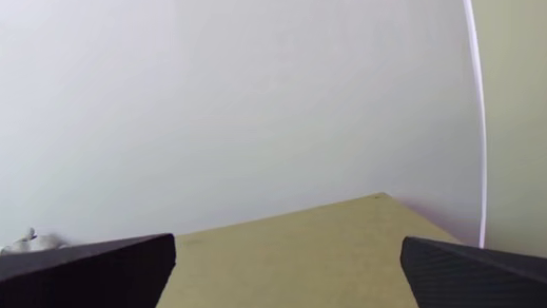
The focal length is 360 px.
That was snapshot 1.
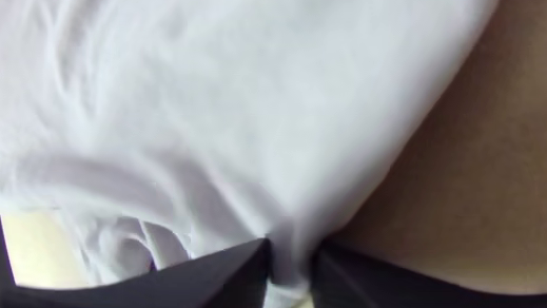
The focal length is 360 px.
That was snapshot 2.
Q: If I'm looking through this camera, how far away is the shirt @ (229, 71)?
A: I'd say 0.11 meters.
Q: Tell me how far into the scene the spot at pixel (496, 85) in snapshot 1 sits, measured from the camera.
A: Depth: 0.65 meters.
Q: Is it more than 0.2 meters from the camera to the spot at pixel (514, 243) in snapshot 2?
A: No.
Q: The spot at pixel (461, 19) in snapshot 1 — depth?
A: Roughly 0.62 meters.
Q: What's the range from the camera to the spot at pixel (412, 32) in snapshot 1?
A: It's about 0.61 meters away.
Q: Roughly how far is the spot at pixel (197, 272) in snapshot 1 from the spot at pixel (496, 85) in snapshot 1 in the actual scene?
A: Best guess: 0.68 meters.
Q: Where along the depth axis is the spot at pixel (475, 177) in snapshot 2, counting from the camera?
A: Looks like 0.08 meters.
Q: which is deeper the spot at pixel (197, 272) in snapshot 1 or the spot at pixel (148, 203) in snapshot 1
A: It's the spot at pixel (148, 203) in snapshot 1.
